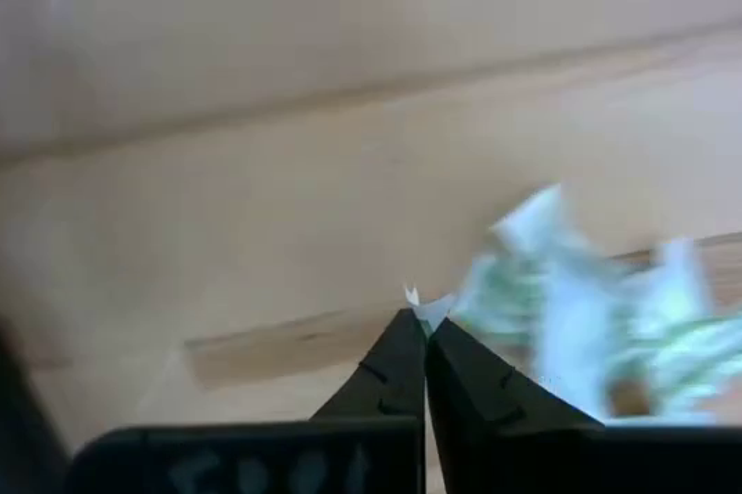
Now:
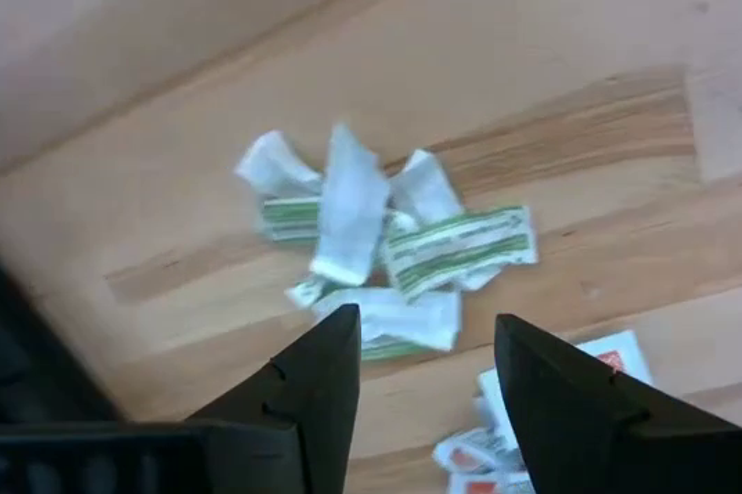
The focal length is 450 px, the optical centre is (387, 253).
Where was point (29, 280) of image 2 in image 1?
[36, 337]
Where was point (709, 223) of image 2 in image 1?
out of view
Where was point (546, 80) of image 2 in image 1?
out of view
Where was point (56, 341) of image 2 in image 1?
[55, 439]
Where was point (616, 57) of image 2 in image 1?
out of view
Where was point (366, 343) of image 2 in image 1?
hidden
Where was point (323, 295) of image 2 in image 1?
hidden
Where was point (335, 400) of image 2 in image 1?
on the gripper
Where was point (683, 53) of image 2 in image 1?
out of view
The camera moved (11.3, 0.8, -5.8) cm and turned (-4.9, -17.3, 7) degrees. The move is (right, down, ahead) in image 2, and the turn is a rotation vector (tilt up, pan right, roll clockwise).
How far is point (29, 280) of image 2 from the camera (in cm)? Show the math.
Same point in image 1: (36, 337)
Lens distortion: small
Without the rotation = (36, 337) rotated by (4.9, 17.3, -7) degrees = (228, 315)
Disparity in x = 228 - 29 = 199 px
Pixels from centre = 228 - 387 = -159 px
Depth = (focal length × move right - pixels from centre × move ahead) / disparity = (450 × 11.3 - (-159) × (-5.8)) / 199 = (5085 - 922.2) / 199 = 4162.8 / 199 = 20.9 cm
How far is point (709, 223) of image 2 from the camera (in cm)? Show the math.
Same point in image 1: out of view, so can't triangulate
Depth ≈ 15.1 cm
